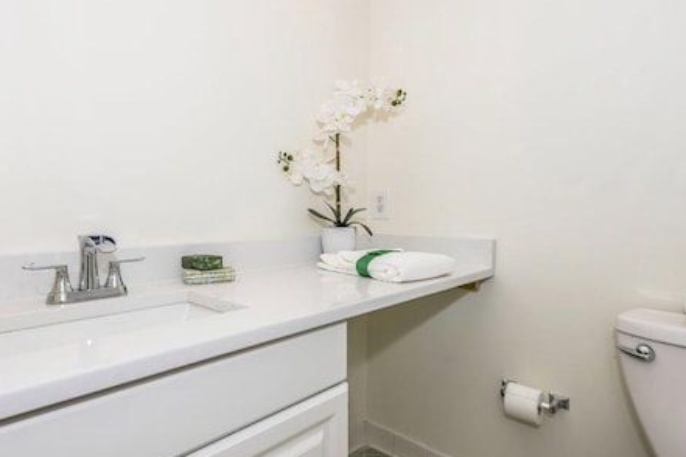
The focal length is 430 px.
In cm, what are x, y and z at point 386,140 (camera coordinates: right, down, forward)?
(17, -35, 173)

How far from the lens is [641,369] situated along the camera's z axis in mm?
1044

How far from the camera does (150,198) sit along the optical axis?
3.70ft

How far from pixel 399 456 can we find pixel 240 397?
49.2 inches

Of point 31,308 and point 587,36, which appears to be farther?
point 587,36

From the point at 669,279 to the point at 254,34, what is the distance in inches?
53.5

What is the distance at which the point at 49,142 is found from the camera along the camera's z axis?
37.5 inches

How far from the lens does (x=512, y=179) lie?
1400 millimetres

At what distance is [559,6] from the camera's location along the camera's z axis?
4.23 feet

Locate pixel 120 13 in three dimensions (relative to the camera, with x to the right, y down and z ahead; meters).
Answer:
(-0.56, -0.54, 1.05)

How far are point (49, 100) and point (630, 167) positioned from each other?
1.46 meters

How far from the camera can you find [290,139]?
1480mm

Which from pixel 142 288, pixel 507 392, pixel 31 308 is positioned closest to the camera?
pixel 31 308

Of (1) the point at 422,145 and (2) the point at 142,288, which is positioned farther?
(1) the point at 422,145

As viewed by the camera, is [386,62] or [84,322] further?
[386,62]

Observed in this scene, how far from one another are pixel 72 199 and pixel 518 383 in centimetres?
137

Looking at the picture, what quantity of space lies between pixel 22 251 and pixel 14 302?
0.11m

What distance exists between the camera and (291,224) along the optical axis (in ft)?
4.95

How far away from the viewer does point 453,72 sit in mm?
1527

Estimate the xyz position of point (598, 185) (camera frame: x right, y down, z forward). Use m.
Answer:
(0.72, -0.12, 1.24)

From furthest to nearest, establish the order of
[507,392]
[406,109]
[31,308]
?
[406,109] → [507,392] → [31,308]

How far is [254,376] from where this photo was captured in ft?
2.44

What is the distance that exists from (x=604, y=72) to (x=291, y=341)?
3.68 ft
